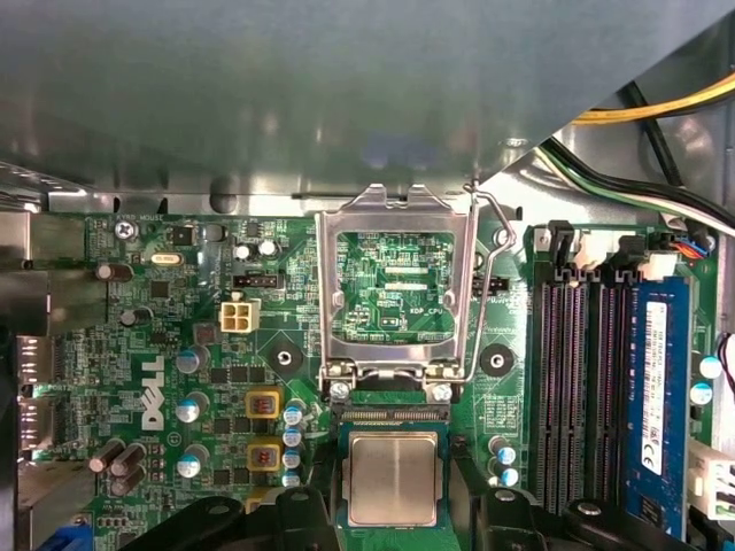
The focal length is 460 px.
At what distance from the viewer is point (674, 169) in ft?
0.549

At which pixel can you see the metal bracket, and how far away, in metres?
(396, 288), 0.161 metres

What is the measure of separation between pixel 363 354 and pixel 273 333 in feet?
0.106

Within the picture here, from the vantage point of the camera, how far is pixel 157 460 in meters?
0.160

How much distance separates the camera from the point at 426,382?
15.8cm

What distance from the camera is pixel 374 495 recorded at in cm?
15.3

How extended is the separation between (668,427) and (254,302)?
0.444 ft

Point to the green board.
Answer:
(173, 380)

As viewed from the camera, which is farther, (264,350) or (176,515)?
(264,350)

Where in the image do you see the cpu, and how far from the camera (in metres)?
[393,475], 0.152 metres

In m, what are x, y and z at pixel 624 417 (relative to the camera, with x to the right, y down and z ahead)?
(0.089, 0.048, 0.157)

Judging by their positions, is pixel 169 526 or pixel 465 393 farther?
pixel 465 393

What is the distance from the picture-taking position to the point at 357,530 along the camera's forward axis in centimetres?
15.8

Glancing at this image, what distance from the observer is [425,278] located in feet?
0.528

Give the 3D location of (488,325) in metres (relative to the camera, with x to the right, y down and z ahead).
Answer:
(0.043, 0.016, 0.162)

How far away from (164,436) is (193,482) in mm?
19

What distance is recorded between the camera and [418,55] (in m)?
0.057

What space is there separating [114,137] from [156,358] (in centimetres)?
8.9

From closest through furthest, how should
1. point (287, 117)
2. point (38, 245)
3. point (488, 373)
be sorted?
point (287, 117)
point (38, 245)
point (488, 373)

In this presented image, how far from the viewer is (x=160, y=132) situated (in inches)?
3.59
